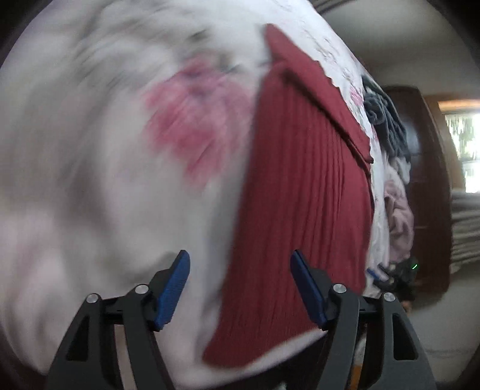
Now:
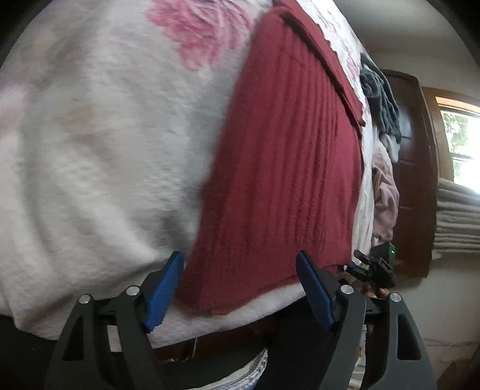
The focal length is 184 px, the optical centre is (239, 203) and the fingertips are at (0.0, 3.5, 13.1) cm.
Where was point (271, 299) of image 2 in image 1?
[284, 349]
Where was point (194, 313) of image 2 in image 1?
[219, 368]
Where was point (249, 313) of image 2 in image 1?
[265, 362]
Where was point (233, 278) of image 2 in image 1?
[250, 340]
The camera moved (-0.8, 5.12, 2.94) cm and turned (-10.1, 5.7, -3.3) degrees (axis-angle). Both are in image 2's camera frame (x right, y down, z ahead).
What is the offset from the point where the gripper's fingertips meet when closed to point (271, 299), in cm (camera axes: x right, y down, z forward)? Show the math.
Match in image 1: (284, 349)
Lens distortion: too large to triangulate
Estimated depth: about 18.7 cm
Right of the camera: about 3.6 cm
Down from the camera: about 10.9 cm
Offset = (right, down, depth) - fingertips = (3.6, 10.9, 18.7) - (0.0, 3.5, 13.1) = (3.6, 7.4, 5.6) cm
If I closed now, would that point be between the fingertips? no
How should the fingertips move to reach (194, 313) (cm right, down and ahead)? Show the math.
Match in image 1: (219, 368)
Lens distortion: too large to triangulate
Estimated depth: about 11.6 cm
Right of the camera: about -3.4 cm
Down from the camera: about 8.2 cm
Offset = (right, down, depth) - fingertips = (-3.4, 8.2, 11.6) - (0.0, 3.5, 13.1) = (-3.4, 4.7, -1.5) cm
If I closed now, would that point be between the fingertips? no
